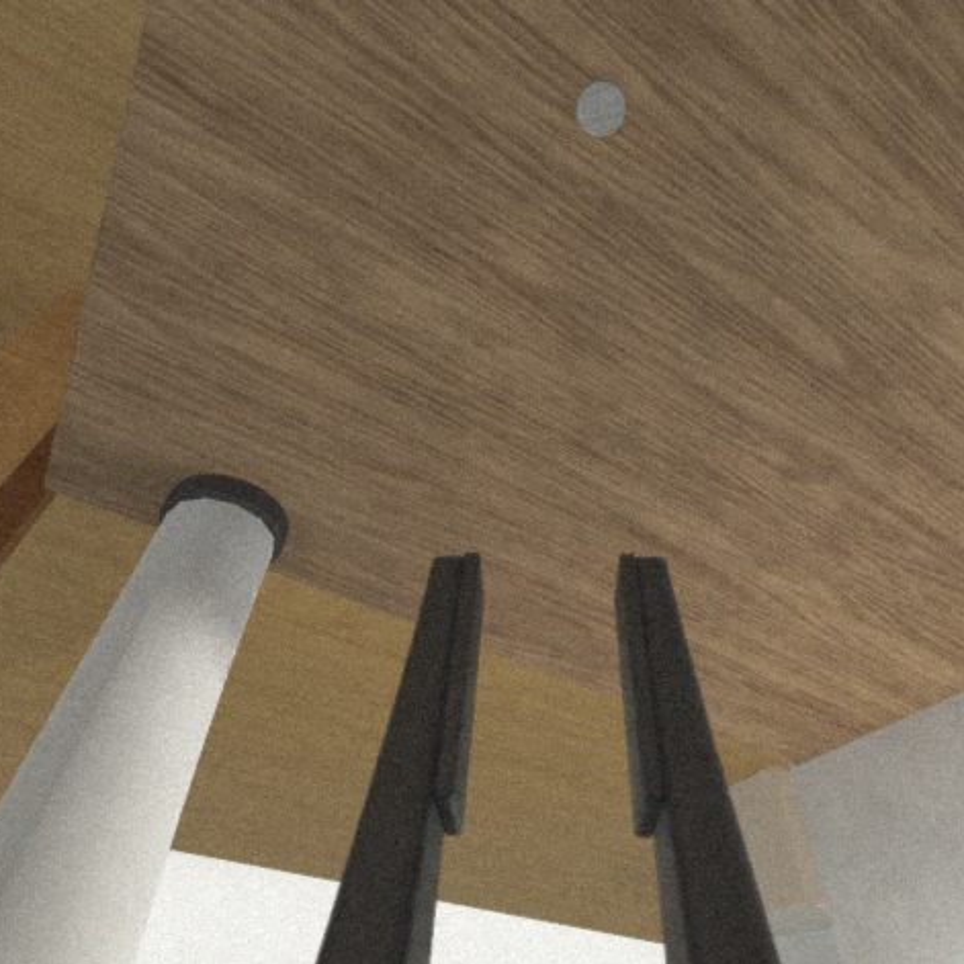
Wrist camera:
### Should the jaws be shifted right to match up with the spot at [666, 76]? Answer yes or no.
yes

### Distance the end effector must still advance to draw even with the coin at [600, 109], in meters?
0.290m

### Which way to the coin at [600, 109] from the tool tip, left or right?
right

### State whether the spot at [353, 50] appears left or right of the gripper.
left

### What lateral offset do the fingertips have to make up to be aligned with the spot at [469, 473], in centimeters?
left by 5.7cm

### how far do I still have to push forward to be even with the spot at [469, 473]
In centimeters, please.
29.5cm

